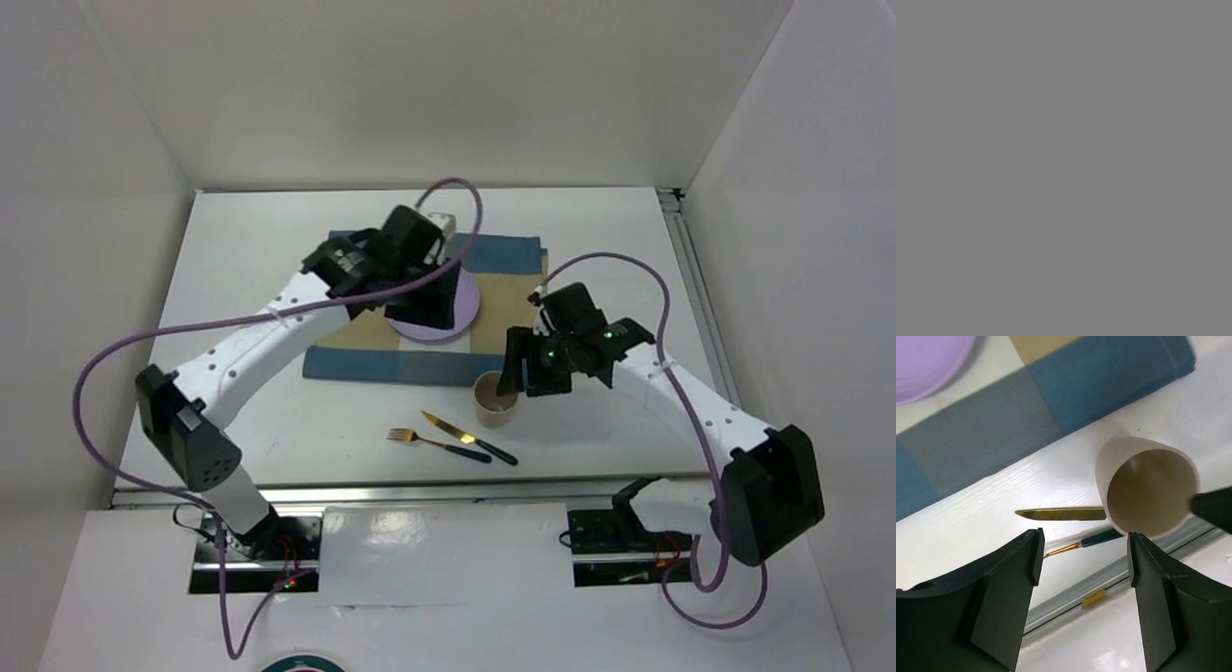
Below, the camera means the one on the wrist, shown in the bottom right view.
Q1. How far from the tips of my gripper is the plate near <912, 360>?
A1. 22 centimetres

